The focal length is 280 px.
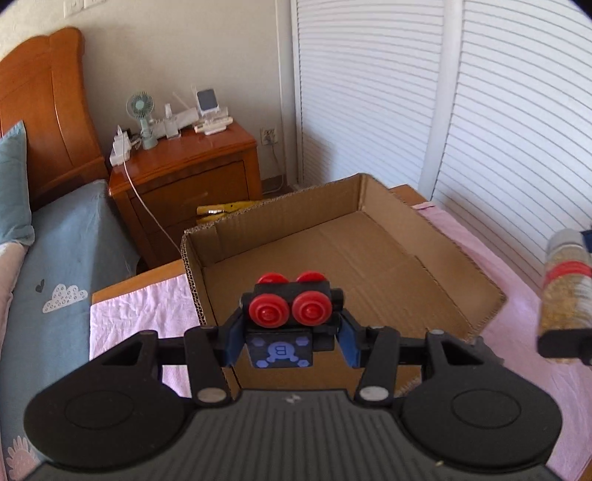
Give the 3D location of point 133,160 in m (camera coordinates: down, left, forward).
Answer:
(-0.284, 0.516, 0.758)

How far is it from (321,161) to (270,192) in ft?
1.20

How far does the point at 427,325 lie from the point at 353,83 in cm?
79.8

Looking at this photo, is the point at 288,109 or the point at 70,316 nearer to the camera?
the point at 70,316

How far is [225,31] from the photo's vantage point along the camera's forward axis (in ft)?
2.67

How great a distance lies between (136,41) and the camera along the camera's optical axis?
0.67m

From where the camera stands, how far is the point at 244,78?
987 millimetres

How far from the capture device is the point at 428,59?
1.546ft

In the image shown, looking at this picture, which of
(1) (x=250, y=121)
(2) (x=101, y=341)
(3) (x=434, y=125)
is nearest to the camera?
(2) (x=101, y=341)

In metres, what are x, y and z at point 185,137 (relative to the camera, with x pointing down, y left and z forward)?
(-0.383, 0.370, 0.846)

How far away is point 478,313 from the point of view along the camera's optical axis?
0.23 metres

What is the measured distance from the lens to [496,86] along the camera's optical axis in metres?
0.34

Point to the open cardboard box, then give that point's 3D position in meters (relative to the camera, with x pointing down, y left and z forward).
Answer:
(370, 259), at (0.013, -0.094, 0.327)

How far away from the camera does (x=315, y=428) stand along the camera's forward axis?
0.159ft

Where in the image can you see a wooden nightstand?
[184, 170]

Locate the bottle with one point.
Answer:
(566, 292)

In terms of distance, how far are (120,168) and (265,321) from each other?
2.836ft

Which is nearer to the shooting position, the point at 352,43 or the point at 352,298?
the point at 352,298

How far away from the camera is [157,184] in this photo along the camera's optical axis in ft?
2.35

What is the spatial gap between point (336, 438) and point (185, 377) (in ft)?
0.81
